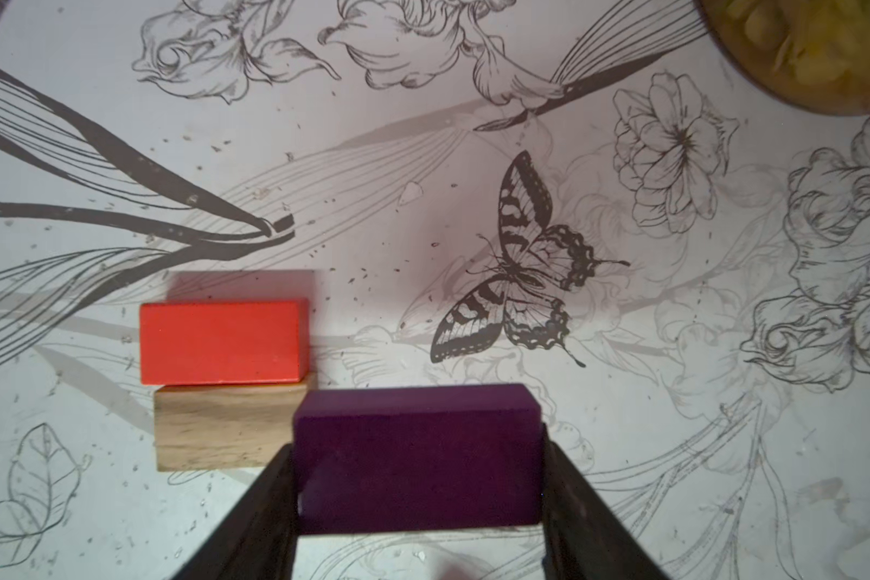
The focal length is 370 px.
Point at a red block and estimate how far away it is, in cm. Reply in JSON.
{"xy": [241, 343], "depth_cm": 14.1}
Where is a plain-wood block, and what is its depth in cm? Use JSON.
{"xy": [223, 427], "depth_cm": 14.2}
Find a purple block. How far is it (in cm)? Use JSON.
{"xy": [407, 458], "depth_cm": 8.7}
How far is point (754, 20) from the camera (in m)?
0.151
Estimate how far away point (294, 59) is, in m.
0.155
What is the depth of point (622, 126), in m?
0.160
